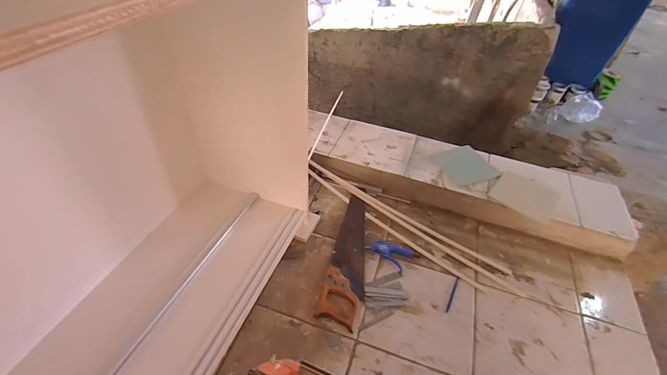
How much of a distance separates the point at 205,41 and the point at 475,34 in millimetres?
1959

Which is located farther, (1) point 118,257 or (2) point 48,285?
(1) point 118,257

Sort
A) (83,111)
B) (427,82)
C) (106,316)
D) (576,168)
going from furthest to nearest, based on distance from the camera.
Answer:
(427,82), (576,168), (106,316), (83,111)

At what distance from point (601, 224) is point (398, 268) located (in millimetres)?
730

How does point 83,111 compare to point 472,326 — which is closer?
point 83,111

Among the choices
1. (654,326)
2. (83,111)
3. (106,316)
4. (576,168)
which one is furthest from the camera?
(576,168)

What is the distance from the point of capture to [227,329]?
0.825 metres

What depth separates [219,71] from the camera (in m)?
0.949

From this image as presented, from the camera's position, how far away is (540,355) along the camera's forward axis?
903mm

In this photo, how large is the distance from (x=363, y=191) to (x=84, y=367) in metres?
0.984

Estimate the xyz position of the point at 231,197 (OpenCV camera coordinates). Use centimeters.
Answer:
(-34.2, 3.5, 112.7)

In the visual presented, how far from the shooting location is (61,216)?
78.2cm

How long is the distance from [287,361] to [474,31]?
7.625ft

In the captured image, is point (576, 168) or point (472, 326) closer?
point (472, 326)

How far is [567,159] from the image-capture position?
2232 millimetres

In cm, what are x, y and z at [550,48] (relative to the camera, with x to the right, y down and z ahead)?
(135.2, -86.7, 209.4)

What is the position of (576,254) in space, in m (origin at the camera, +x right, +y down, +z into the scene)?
(0.889, 0.244, 1.227)

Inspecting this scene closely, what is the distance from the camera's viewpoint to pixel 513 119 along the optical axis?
2473 mm

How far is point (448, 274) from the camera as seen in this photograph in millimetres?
1065

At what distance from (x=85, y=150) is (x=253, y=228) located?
0.473m

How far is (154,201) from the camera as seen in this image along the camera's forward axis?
3.298ft

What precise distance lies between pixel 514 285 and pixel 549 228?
28.0 centimetres

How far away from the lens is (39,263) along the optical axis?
29.74 inches
